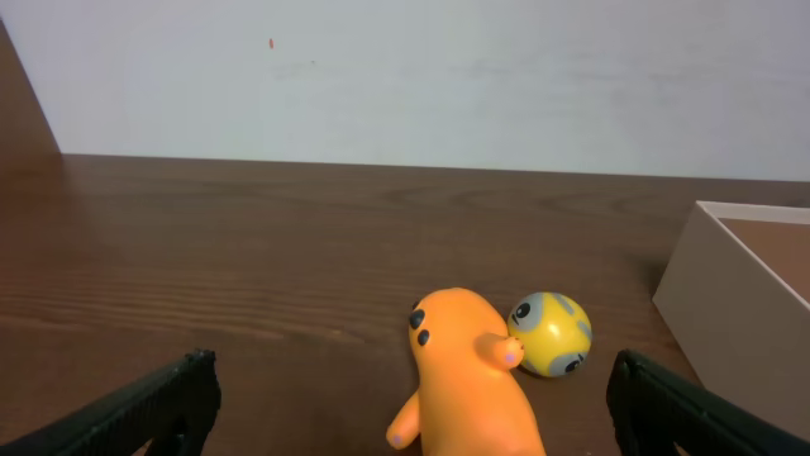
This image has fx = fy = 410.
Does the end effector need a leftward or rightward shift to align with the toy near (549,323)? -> right
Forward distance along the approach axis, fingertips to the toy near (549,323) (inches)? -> 6.0 in
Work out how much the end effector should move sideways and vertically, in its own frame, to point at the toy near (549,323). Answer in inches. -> right by 3.8 in; down by 4.3 in
